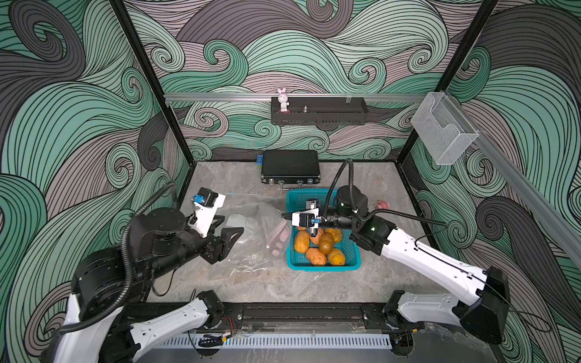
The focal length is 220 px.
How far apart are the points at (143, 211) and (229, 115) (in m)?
0.810
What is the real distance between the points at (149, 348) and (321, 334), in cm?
49.6
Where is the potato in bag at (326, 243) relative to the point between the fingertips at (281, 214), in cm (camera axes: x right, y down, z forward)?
16.5, 14.4, 20.6
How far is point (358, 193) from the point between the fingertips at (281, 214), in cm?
22.4
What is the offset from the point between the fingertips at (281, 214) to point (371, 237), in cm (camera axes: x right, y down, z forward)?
20.9, 3.2, -12.1
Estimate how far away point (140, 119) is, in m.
0.860
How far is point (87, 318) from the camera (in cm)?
30.6
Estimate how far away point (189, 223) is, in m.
0.414
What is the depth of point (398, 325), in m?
0.646
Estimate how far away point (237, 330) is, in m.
0.719
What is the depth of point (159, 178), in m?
0.980
